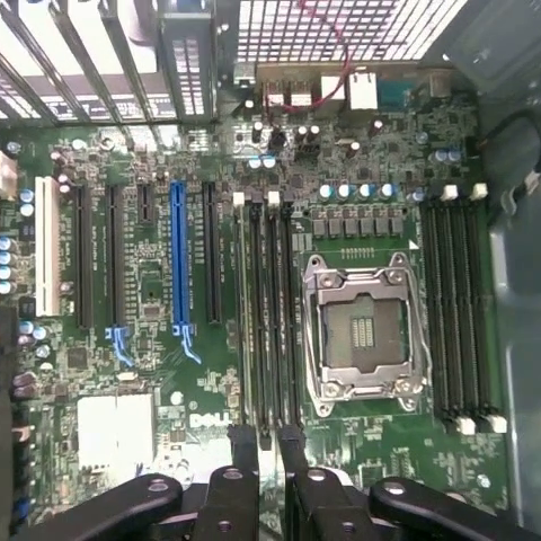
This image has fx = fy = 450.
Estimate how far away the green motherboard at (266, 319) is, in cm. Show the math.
Real span ≈ 30.0 cm
Edge pixels: (21, 338), (491, 303)
Span in pixels = sqrt((491 - 21)^2 + (338 - 303)^2) = 471 px
Depth = focal length * real span / span in pixels = 450 * 30.0 / 471 = 28.7 cm
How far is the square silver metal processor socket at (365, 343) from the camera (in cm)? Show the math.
Real span ≈ 8.2 cm
Edge pixels: (360, 269), (369, 398)
Span in pixels = sqrt((369 - 360)^2 + (398 - 269)^2) = 129 px
Depth = focal length * real span / span in pixels = 450 * 8.2 / 129 = 28.6 cm
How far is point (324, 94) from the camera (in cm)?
27.0
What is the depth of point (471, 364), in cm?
28.6
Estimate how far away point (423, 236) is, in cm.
29.3
